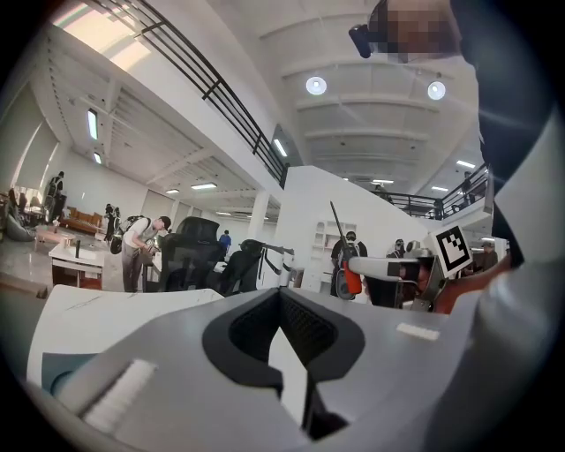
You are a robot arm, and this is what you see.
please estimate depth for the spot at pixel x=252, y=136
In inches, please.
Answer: 113.8
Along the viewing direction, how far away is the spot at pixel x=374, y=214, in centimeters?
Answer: 290.6
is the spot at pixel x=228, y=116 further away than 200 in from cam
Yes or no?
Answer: No.
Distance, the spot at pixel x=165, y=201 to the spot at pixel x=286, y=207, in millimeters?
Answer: 5495
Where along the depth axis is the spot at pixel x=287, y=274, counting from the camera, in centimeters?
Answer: 280.3
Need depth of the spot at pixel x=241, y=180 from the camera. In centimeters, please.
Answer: 348.9
